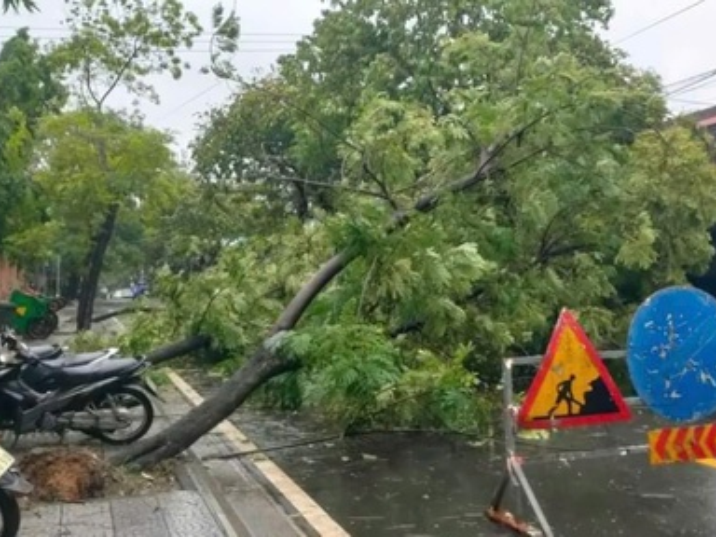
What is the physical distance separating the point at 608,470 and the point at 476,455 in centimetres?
130

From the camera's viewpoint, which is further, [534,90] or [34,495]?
[534,90]

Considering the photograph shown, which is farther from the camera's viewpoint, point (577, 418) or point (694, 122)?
point (694, 122)

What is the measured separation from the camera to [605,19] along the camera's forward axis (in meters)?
23.1

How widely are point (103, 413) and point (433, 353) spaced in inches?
128

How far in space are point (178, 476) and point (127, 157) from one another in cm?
1804

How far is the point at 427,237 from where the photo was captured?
9.46 metres

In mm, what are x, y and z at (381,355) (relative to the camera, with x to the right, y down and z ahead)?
(217, 801, 9475)

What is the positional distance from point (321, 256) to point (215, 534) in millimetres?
7034

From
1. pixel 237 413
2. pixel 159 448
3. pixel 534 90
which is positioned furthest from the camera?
pixel 237 413

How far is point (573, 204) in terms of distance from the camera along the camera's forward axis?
11.0 m

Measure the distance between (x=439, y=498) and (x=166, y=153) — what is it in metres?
19.8

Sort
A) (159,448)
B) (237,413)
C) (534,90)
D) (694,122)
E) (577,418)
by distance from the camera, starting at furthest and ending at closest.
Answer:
1. (694,122)
2. (237,413)
3. (534,90)
4. (159,448)
5. (577,418)

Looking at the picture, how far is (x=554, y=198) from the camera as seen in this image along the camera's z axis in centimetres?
1035

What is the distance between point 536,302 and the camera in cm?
1115

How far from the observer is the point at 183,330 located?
14.8m

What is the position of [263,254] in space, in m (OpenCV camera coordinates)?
(-1.37, -0.20, 14.95)

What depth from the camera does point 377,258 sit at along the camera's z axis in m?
9.63

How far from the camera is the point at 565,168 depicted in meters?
10.5

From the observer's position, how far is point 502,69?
1162 centimetres

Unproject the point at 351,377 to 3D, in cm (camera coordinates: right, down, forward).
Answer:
(-6, 97, 916)

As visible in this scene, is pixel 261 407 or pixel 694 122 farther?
pixel 694 122

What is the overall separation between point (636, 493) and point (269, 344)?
338 centimetres
